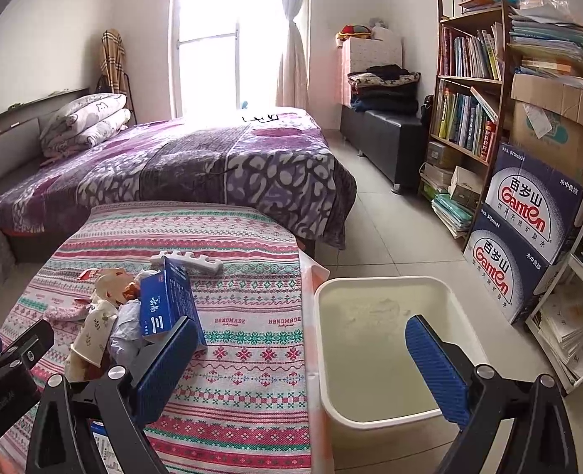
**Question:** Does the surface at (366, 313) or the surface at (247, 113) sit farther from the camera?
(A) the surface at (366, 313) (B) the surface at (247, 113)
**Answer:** (B)

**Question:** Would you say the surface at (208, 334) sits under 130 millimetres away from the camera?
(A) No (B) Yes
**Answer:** (A)

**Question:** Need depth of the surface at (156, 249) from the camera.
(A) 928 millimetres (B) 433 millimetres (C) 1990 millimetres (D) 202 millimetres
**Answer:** (B)

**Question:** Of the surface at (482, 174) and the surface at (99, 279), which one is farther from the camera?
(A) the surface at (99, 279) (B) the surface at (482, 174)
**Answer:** (B)

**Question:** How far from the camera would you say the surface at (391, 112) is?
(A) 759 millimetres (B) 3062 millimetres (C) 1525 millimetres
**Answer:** (C)

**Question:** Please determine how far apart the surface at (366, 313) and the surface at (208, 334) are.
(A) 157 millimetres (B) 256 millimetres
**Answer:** (B)

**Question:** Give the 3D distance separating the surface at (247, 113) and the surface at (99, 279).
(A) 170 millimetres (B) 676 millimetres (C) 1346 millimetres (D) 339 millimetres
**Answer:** (C)

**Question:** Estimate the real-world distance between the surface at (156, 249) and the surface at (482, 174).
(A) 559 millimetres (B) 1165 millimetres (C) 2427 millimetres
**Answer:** (B)

